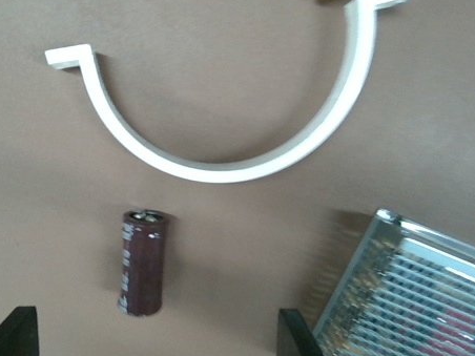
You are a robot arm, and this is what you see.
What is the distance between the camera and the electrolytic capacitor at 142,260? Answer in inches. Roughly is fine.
Maybe 10 in.
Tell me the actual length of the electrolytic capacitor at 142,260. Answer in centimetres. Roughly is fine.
around 7 cm
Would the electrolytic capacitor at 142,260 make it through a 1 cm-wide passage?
No
